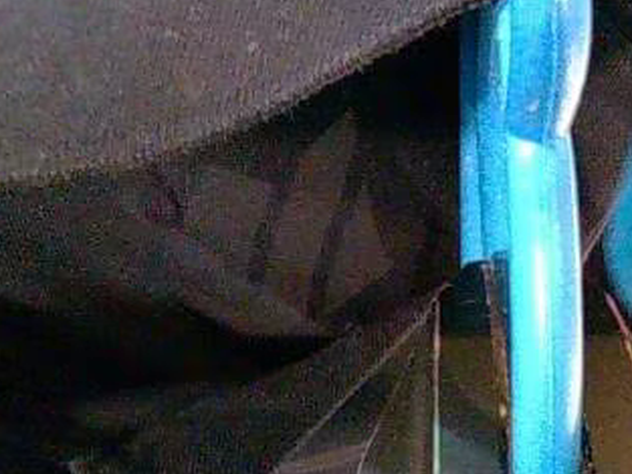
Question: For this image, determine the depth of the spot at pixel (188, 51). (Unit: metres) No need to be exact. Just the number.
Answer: 0.09

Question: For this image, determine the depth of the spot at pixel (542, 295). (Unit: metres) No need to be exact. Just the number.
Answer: 0.06

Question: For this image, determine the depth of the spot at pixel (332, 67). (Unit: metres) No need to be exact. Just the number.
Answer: 0.08

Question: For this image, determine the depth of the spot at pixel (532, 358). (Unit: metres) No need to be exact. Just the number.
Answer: 0.07

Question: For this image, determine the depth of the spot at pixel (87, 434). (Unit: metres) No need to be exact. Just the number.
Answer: 0.17

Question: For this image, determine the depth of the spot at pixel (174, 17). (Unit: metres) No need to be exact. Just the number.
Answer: 0.09

